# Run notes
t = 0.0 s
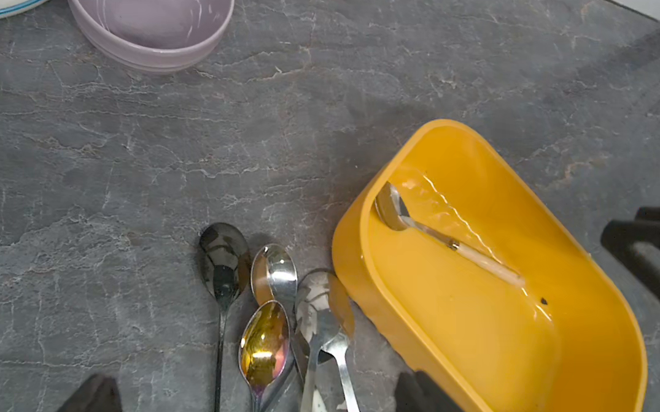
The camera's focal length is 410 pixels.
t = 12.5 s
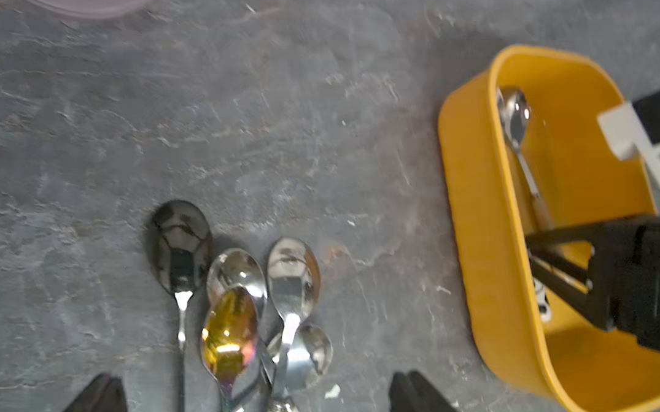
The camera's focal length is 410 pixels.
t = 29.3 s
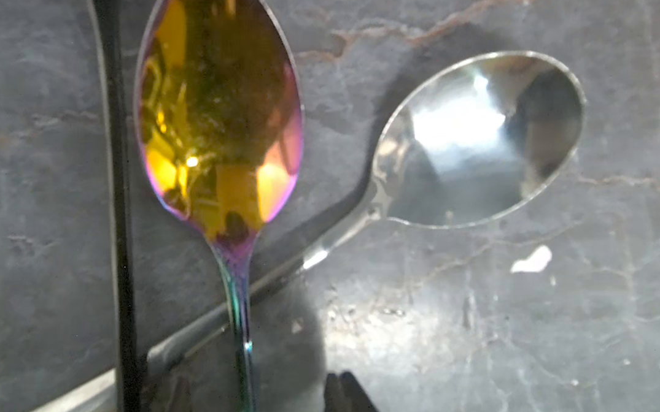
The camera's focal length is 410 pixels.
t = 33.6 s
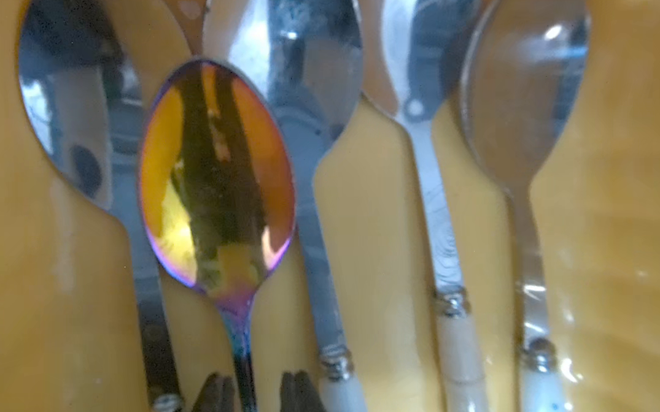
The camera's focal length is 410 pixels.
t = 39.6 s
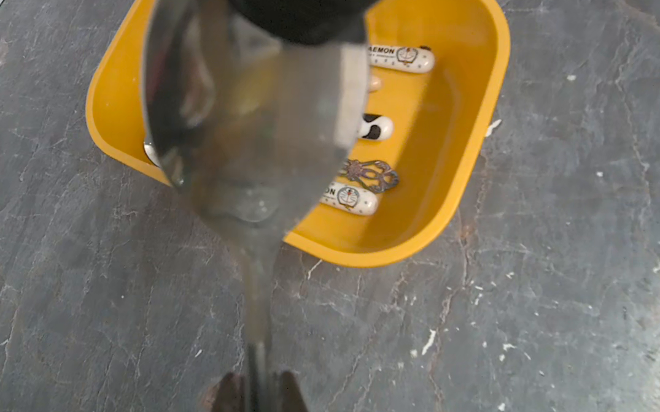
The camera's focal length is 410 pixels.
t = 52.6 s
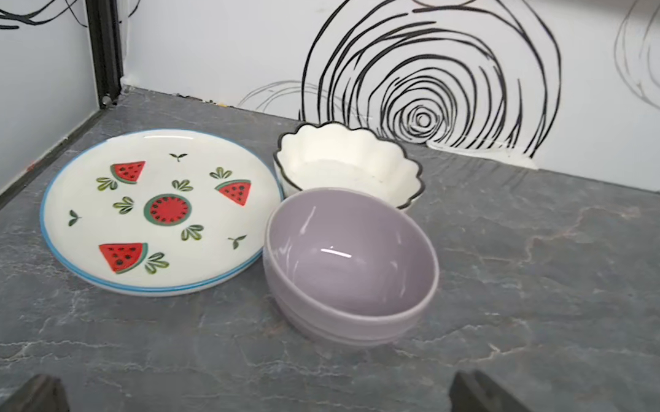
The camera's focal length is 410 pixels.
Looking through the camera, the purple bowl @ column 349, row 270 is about 324 mm away.
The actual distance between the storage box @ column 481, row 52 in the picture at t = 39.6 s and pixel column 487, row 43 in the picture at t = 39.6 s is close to 11 mm.
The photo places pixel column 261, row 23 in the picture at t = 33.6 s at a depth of 77 mm.
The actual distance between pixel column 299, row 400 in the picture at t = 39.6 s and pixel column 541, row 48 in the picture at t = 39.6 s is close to 273 mm.
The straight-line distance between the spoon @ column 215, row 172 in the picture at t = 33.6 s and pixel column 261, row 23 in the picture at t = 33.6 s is 29 mm.
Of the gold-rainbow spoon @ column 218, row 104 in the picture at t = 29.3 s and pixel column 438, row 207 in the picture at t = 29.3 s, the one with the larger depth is pixel column 438, row 207 in the picture at t = 29.3 s.
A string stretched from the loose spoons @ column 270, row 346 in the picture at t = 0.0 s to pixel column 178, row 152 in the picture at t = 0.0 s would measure 146 mm.
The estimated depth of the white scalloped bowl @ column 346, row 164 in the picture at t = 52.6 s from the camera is 457 mm.
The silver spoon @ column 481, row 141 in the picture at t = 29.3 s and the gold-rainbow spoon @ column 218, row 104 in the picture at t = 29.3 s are 66 mm apart.
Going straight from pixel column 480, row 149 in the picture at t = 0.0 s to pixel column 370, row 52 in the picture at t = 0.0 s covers 143 mm.
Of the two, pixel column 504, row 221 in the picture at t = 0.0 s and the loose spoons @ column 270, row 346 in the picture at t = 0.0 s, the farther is pixel column 504, row 221 in the picture at t = 0.0 s.
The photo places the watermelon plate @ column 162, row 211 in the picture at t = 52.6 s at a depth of 345 mm.
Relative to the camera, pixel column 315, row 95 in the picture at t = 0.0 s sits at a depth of 373 mm.
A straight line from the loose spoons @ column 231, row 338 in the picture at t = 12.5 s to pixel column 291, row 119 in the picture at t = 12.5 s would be 146 mm long.
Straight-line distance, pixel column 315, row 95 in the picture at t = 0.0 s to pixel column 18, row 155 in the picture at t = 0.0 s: 242 mm.
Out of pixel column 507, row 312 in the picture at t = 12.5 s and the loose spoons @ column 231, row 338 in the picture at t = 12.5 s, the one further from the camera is pixel column 507, row 312 in the picture at t = 12.5 s.
